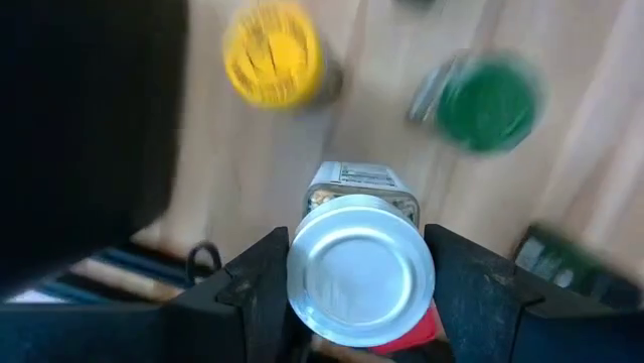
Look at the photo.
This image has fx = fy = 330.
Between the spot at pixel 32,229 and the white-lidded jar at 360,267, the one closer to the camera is the white-lidded jar at 360,267.
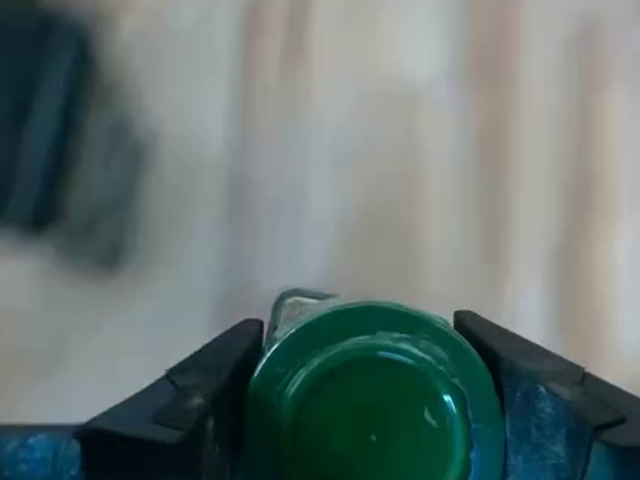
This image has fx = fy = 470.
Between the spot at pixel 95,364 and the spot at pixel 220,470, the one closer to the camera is the spot at pixel 220,470.
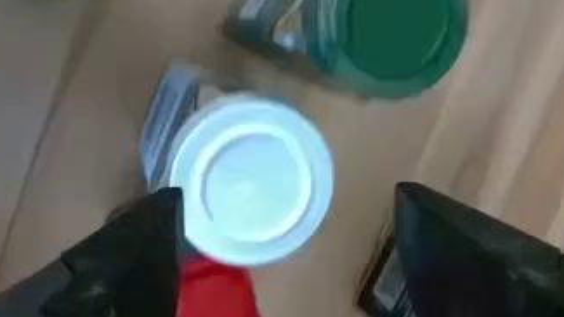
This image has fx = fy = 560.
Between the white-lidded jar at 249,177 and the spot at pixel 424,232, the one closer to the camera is the spot at pixel 424,232.
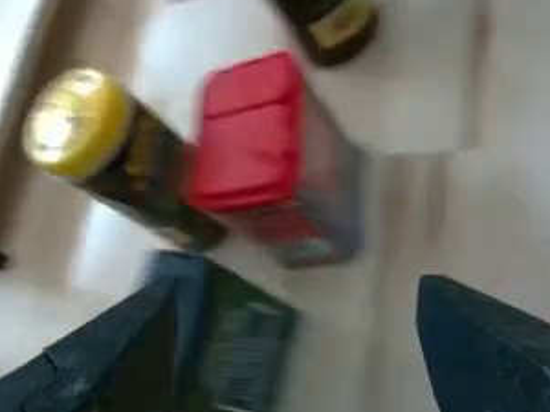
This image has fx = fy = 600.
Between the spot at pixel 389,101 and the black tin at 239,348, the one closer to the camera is the black tin at 239,348.
